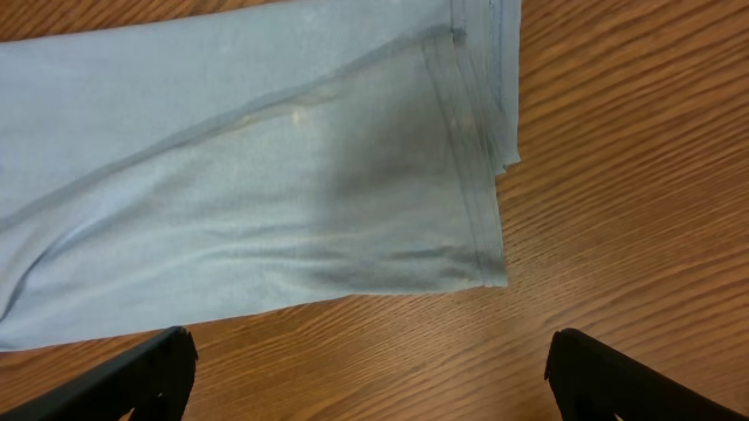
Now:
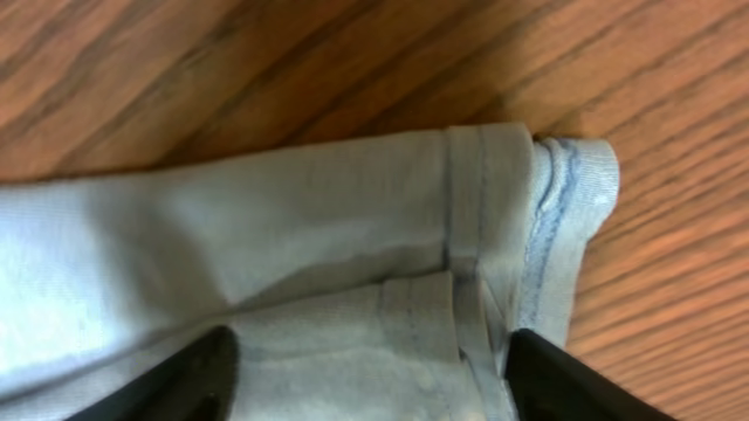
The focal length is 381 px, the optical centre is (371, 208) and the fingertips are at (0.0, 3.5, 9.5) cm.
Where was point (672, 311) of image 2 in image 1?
[567, 97]
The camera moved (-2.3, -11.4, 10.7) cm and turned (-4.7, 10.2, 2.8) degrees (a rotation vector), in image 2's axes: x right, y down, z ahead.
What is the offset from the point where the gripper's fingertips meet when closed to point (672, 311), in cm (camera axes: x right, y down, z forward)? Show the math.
In image 1: (567, 97)
Lens distortion: small
With the camera's turn undone = (567, 97) rotated by (4.7, -10.2, -2.8) degrees = (486, 64)
Shift in y = 64 - 311 = -247 px
Pixels from centre = 64 - 208 = -144 px
Depth = (focal length × move down - pixels from centre × move ahead) / shift = (381 × (-11.4) - (-144) × 10.7) / (-247) = (-4343.4 - (-1540.8)) / (-247) = -2802.6 / (-247) = 11.3 cm
Right of the camera ≈ 9.1 cm
Down from the camera ≈ 3.1 cm
From the fingertips = (right, down, depth) - fingertips = (9.1, 3.1, 11.3) - (0.0, 3.5, 9.5) = (9.1, -0.4, 1.8) cm
Between the fingers? no
